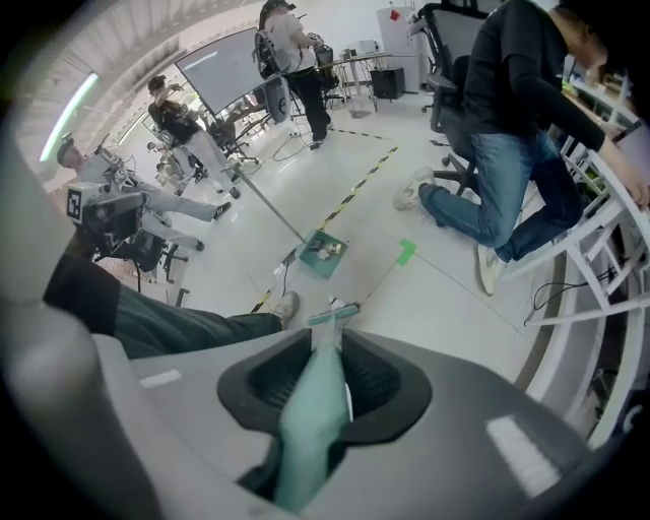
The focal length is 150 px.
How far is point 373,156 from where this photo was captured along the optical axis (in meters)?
1.182

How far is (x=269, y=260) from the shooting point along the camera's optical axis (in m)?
1.071

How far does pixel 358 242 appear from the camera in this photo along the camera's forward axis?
2.998 feet

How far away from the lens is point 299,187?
4.246 ft

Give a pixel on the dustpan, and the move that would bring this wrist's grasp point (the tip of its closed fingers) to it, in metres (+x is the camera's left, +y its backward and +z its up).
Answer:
[325,251], offset (0.002, -0.833, 0.087)

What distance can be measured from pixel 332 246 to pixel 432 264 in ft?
1.894

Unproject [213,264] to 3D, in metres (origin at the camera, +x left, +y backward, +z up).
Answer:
(1.088, -1.278, -0.075)

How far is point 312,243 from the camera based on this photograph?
3.126ft

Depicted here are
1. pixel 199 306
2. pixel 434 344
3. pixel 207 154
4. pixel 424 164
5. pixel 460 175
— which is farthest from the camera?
pixel 207 154

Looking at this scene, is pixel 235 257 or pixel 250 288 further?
pixel 235 257

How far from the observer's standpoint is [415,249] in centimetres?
78.8

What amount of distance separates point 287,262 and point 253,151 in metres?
2.297

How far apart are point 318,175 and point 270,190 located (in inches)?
20.13

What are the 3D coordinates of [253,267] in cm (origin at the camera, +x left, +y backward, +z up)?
(55.8, -109.4, -8.2)

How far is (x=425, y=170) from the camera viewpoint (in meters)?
0.666

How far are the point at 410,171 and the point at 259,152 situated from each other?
2.169 m

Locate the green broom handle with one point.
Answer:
[310,417]

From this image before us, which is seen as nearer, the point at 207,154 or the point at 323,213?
the point at 323,213

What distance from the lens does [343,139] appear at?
1.433 m
